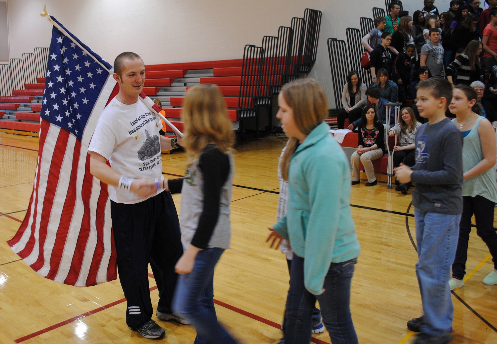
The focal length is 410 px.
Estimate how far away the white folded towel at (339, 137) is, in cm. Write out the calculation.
Edges: (328, 131), (351, 131)
Physical size ≈ 37.4 cm
Size in pixels = 351 − 328 = 23 px
Distance from the camera = focal length × physical size ÷ size in pixels = 410 × 37.4 ÷ 23 = 666.7 cm
